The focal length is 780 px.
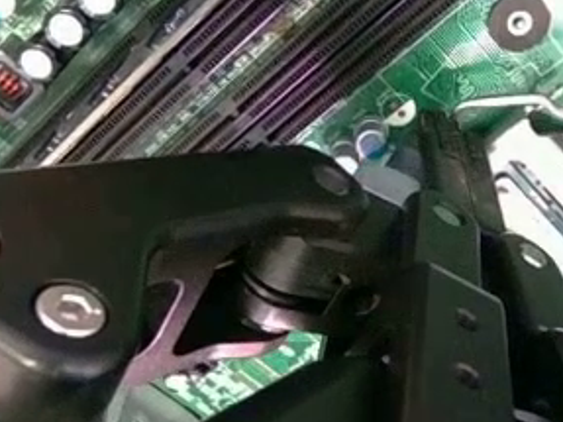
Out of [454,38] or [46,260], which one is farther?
[454,38]

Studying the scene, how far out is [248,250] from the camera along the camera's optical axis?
0.366ft

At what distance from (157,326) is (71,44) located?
0.215 feet

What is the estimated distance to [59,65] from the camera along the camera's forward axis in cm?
15.0

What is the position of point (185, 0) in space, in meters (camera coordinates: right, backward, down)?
(-0.016, -0.136, -0.036)

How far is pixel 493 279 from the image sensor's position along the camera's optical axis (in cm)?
11.8

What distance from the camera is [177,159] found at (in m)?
0.104

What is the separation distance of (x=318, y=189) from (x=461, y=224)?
0.026 metres

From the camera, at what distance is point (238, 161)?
11.0 centimetres

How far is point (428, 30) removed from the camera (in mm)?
149

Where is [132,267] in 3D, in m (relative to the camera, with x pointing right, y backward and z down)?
(-0.015, -0.084, 0.006)

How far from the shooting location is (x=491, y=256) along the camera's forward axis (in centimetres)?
12.2

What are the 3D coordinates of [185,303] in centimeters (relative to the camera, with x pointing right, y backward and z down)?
(-1.2, -10.3, 1.2)

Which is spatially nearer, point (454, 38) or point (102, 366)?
point (102, 366)

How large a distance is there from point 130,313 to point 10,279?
0.011m

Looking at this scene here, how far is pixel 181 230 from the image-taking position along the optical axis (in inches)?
3.67

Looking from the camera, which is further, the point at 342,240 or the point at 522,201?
the point at 522,201

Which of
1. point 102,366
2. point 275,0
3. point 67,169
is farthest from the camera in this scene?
point 275,0

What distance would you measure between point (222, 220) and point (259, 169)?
0.015 metres

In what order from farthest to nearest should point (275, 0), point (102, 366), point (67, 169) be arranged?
point (275, 0) > point (67, 169) > point (102, 366)

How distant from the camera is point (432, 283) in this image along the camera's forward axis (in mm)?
95

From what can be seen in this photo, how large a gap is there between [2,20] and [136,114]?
1.17 inches
